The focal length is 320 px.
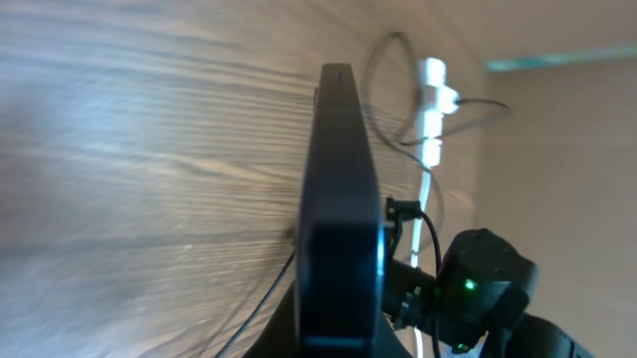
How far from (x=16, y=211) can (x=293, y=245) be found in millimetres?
265

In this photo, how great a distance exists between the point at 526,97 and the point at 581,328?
62.2cm

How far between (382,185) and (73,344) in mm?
448

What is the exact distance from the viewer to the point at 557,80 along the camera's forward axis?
87.5 centimetres

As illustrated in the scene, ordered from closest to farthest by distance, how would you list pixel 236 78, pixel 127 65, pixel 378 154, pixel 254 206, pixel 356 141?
pixel 356 141, pixel 127 65, pixel 236 78, pixel 254 206, pixel 378 154

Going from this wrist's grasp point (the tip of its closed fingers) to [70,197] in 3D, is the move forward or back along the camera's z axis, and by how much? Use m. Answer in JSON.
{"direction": "forward", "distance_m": 0.137}

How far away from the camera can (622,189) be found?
767 millimetres

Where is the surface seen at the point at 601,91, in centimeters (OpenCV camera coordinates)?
(71.6, -22.3, 81.1)

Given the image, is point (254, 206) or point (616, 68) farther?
point (616, 68)

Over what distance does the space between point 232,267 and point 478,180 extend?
86.6 cm

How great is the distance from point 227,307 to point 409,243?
0.42m

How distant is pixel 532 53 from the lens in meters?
0.84

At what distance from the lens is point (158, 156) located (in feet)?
0.91

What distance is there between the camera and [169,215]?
0.29 m

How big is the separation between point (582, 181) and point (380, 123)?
25.33 inches

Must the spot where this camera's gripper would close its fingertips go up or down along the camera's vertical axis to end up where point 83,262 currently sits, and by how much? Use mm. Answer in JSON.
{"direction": "down", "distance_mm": 28}

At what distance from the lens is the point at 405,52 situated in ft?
1.91

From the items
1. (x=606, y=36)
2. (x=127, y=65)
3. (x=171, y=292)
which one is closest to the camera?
(x=127, y=65)

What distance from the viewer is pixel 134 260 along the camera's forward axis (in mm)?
269

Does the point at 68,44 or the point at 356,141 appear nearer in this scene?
the point at 356,141

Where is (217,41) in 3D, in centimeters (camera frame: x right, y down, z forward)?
(-9.7, -13.3, 30.8)

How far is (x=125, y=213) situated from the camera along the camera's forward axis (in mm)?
261

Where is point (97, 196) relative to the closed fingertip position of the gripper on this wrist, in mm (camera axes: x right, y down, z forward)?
(-168, -21, 149)

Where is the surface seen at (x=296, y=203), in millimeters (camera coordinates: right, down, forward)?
(-29, 30, 406)

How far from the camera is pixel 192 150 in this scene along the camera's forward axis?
0.981ft

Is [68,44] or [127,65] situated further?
[127,65]

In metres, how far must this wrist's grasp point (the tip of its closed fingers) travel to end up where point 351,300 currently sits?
0.05
